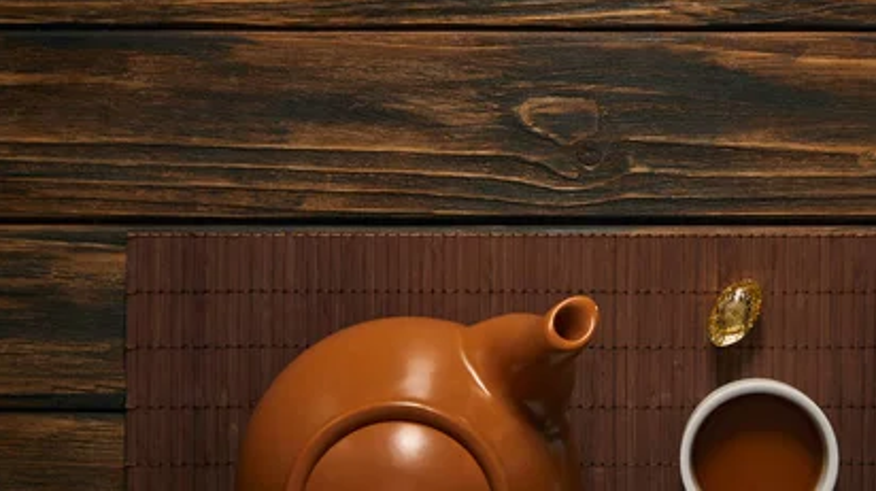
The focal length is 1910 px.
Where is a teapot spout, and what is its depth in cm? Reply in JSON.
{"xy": [534, 353], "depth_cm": 72.6}
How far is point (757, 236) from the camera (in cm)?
81.6
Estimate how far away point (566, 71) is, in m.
0.821
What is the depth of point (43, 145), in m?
0.819
